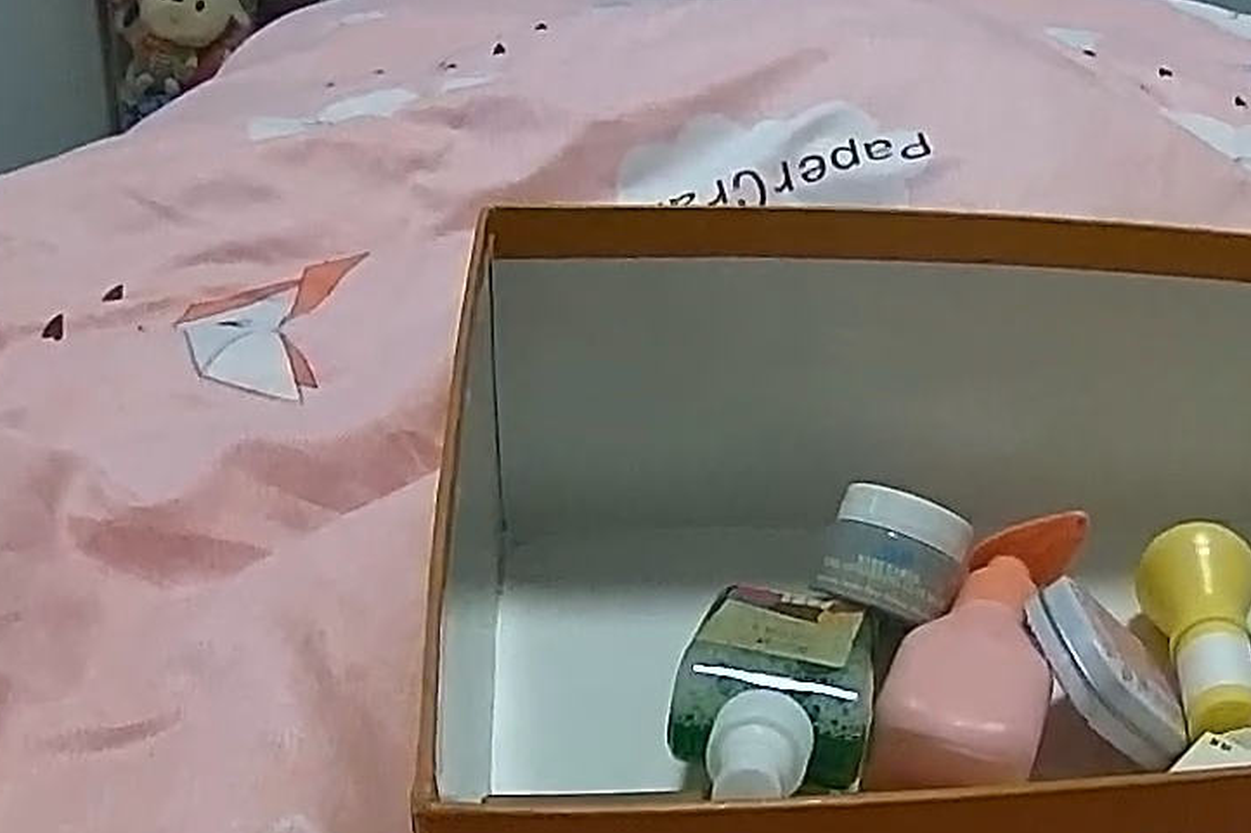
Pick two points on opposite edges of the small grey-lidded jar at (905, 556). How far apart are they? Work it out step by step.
True size ≈ 3.9 cm
Edges: (830, 526), (960, 579)
Size in pixels = √((960 - 830)² + (579 - 526)²) = 140 px
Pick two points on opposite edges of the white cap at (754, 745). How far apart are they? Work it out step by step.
True size ≈ 2.3 cm
Edges: (707, 745), (813, 745)
Size in pixels = 813 - 707 = 106 px
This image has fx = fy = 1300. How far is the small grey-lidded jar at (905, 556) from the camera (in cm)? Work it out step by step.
Distance = focal length · true size / size in pixels = 1300 · 3.9 / 140 = 36.2 cm
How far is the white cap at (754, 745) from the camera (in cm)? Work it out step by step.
Distance = focal length · true size / size in pixels = 1300 · 2.3 / 106 = 28.2 cm
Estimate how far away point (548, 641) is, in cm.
36.7
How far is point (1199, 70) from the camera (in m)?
0.953
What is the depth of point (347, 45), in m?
0.950
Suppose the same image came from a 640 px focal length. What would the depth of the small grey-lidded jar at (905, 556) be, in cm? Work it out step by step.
Distance = focal length · true size / size in pixels = 640 · 3.9 / 140 = 17.8 cm
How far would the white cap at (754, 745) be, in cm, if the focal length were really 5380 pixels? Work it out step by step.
Distance = focal length · true size / size in pixels = 5380 · 2.3 / 106 = 116.7 cm
